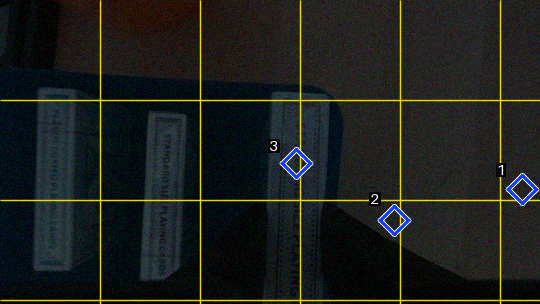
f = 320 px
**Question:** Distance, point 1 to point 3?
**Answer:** Looks like 20.5 cm.

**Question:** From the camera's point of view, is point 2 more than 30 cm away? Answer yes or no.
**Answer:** No.

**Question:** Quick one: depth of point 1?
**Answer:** I'd estimate 21.7 cm.

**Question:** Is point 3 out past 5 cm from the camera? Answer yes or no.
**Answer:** Yes.

